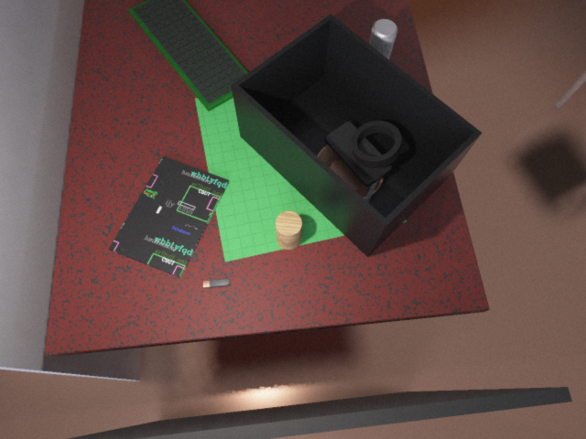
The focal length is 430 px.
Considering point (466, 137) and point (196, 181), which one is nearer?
point (466, 137)

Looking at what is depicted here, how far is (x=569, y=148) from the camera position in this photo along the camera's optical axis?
1.88 meters

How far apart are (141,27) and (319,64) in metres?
0.45

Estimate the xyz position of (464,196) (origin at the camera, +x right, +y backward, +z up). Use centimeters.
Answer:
(71.5, -178.2, 9.7)

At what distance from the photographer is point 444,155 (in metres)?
0.87

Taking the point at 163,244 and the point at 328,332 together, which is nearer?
the point at 163,244

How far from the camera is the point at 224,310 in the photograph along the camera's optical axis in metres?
0.81

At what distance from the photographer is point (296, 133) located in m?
0.95

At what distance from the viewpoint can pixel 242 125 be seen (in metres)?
0.89

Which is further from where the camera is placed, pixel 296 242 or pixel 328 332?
pixel 328 332

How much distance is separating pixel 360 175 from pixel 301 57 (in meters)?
0.27

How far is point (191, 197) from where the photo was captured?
0.89 meters

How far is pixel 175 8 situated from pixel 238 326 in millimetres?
782

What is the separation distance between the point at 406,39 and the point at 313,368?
1.09 m

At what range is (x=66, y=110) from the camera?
111.9cm

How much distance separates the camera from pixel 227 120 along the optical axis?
96.6cm

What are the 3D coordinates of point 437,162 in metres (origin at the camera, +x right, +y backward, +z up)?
(0.303, -0.901, 0.120)

